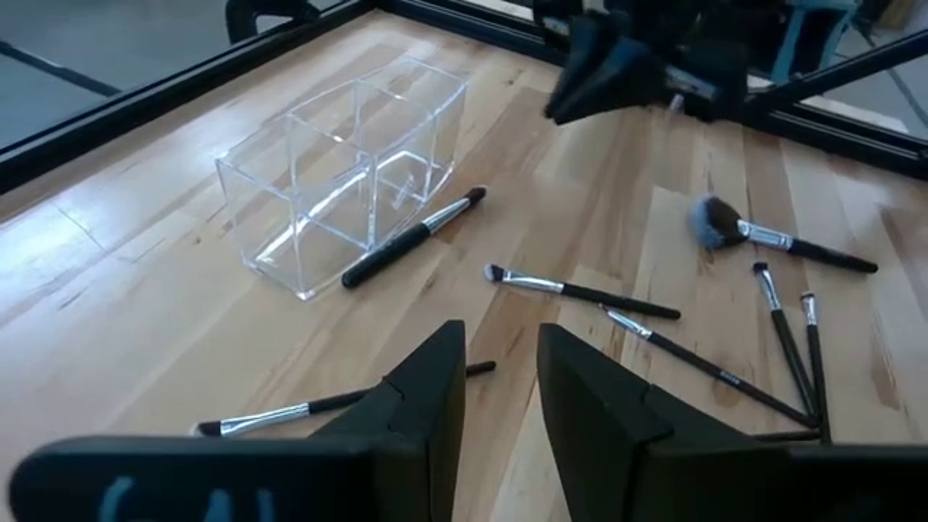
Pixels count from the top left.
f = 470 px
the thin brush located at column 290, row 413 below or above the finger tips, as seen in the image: below
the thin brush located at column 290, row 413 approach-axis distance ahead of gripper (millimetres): 96
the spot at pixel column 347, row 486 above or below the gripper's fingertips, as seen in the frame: below
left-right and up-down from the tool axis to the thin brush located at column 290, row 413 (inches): left by 3.9; down by 3.7
